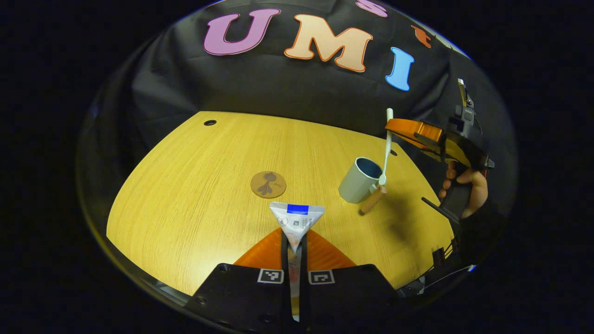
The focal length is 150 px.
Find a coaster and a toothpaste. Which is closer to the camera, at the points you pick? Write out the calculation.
Coaster: at (269, 184), depth ≈ 34.7 cm
Toothpaste: at (298, 217), depth ≈ 12.8 cm
Depths: 12.8 < 34.7
Answer: toothpaste
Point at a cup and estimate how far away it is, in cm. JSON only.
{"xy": [358, 187], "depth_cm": 31.1}
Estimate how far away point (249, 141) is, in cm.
47.4
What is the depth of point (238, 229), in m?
0.248
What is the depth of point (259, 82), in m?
0.496
